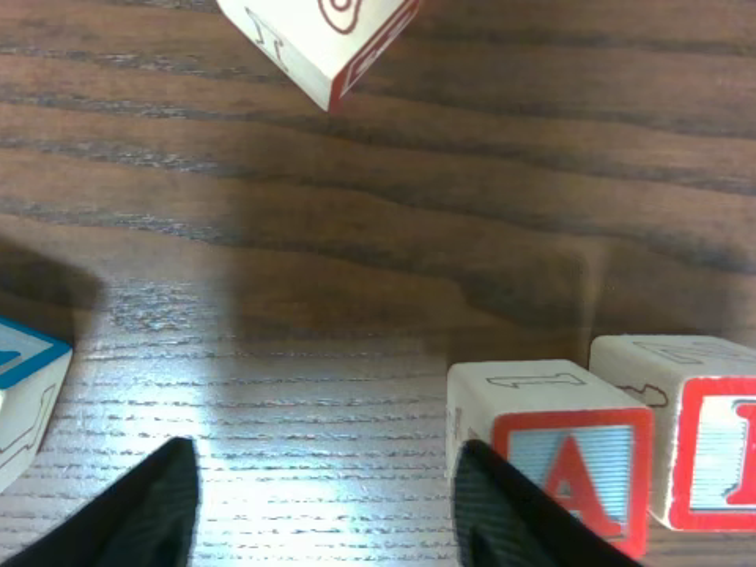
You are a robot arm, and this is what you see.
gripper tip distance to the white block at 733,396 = 0.075 metres.
